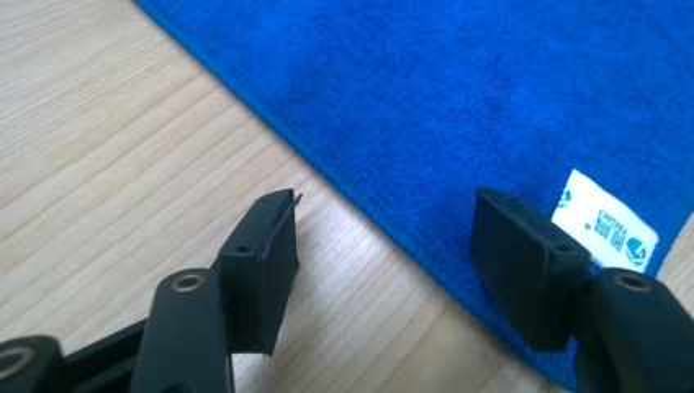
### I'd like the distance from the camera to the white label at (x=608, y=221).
4.1 inches

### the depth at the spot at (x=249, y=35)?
5.7 inches

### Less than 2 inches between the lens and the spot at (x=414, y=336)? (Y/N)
N

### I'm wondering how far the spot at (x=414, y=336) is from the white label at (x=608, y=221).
2.6 inches

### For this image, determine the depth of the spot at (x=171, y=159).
4.9 inches

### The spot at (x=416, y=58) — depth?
5.4 inches

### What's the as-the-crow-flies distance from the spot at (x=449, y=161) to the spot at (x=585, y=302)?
2.6 inches

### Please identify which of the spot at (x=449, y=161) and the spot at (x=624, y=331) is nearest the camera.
The spot at (x=624, y=331)

